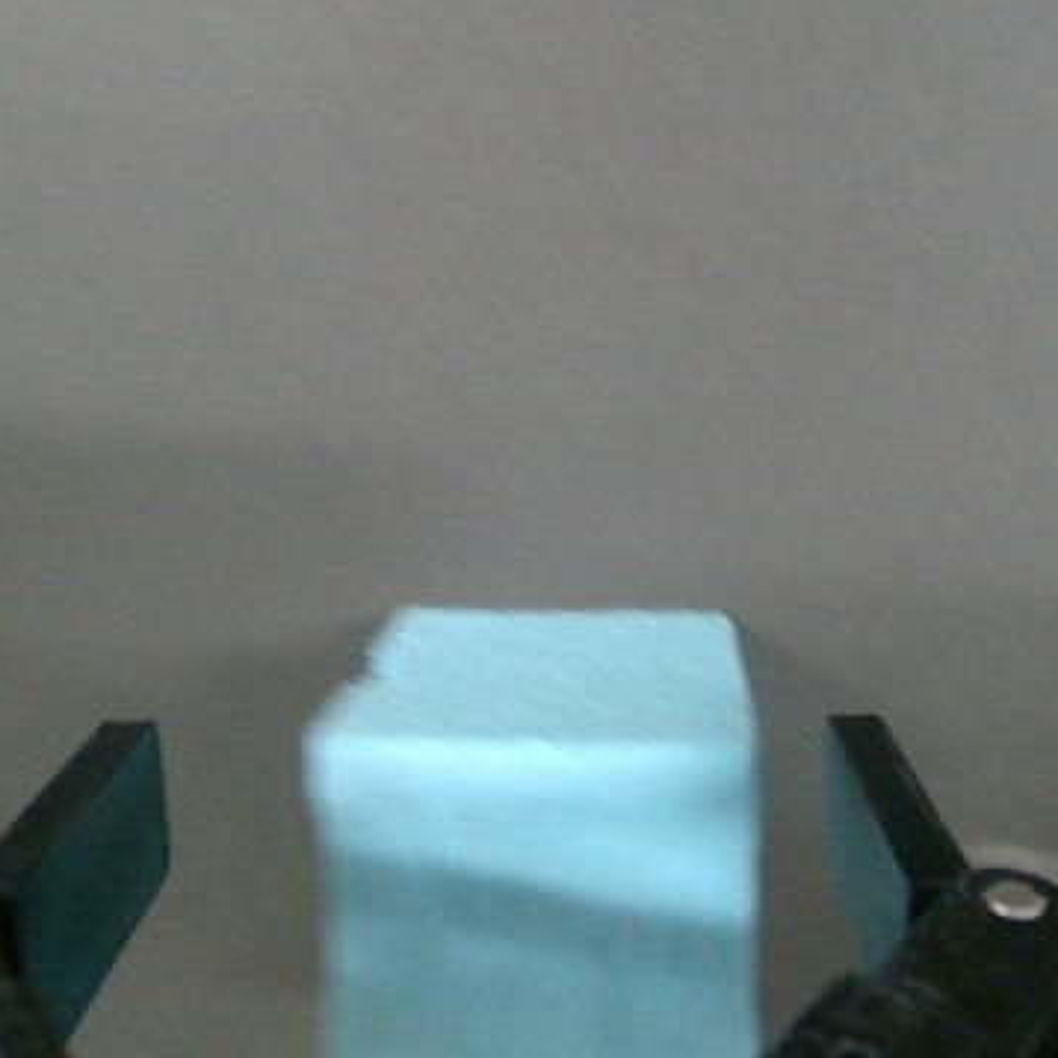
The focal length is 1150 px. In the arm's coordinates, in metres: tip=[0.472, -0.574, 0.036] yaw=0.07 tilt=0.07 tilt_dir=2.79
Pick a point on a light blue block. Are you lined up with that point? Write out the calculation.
Light blue block: pixel (539, 826)
Going straight down, the gripper lands at: (498, 794)
Error right in the picture ≈ 0.007 m
Error up in the picture ≈ -0.001 m
Picture right, in the arm's axes = (cos(yaw), sin(yaw)) = (cos(0.07), sin(0.07)) = (0.998, 0.070)
Picture up, in the arm's axes = (-sin(yaw), cos(yaw)) = (-0.070, 0.998)
Move = error right * picture right + error up * picture up = 0.007 * (0.998, 0.070) + (-0.001) * (-0.070, 0.998) = (0.007, -0.001) m
New position = tip + move = (0.472, -0.574) + (0.007, -0.001) = (0.479, -0.575) m
Distance to move = sqrt(0.007^2 + (-0.001)^2) = 0.007 m
Lined up (within 0.02 m)? 0.007 < 0.02, so yes
